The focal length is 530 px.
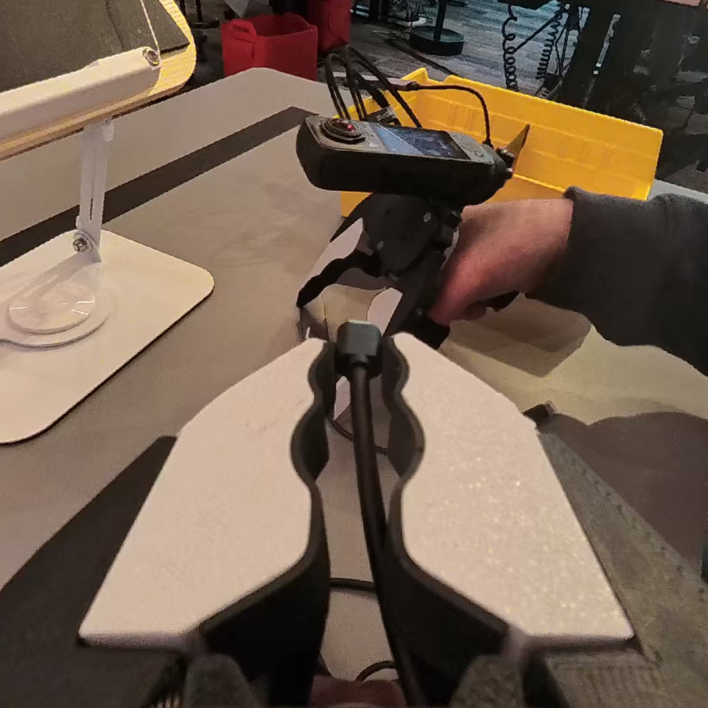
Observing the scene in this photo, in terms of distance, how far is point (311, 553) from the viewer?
7.1 centimetres

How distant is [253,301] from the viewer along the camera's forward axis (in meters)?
0.470

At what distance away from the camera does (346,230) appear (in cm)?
40.3

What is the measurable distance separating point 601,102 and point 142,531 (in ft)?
9.871

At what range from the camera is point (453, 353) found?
1.451 feet

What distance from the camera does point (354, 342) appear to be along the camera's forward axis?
0.447 feet

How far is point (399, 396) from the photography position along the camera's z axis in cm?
10.4

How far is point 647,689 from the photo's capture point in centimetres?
5.5

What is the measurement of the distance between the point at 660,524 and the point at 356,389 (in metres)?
0.307

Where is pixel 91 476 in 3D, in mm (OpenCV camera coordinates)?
(-164, 78, 329)

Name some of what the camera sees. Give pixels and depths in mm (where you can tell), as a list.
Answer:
- grey table (245, 232): 551 mm
- yellow bin (566, 156): 622 mm
- black usb-c cable (368, 466)

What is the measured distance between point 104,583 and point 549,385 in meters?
0.404

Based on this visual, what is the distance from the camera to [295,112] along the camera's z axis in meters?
0.797

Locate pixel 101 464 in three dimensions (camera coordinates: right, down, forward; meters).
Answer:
(-0.161, 0.073, 0.336)
